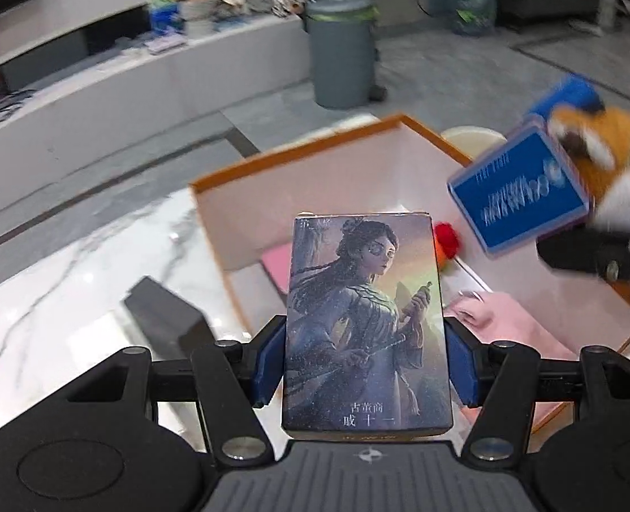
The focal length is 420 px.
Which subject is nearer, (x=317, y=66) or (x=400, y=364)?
(x=400, y=364)

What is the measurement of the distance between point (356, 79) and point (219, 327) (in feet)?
3.763

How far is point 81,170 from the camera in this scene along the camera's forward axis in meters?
1.313

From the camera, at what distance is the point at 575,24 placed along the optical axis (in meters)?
2.031

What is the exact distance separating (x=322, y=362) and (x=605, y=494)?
89 millimetres

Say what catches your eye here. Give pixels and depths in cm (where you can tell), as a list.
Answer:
- tray (311,163)
- bench (29,299): 39.0 cm
- card box (365,328): 12.6 cm

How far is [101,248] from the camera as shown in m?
0.433

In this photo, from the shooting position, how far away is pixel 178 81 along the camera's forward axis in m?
1.322

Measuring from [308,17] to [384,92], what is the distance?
1.303 ft

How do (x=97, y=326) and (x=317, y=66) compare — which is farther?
(x=317, y=66)

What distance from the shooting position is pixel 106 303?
1.240 ft

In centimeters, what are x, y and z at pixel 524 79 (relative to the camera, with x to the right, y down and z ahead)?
(87.1, -74.3, 149.9)

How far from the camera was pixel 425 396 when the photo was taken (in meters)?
0.113

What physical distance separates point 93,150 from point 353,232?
57.15 inches

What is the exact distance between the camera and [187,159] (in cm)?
127.6

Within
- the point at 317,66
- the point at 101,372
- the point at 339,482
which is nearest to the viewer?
the point at 339,482

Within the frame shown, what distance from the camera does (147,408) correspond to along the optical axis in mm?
77

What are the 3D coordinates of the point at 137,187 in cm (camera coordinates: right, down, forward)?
(-55.0, -19.8, 119.6)
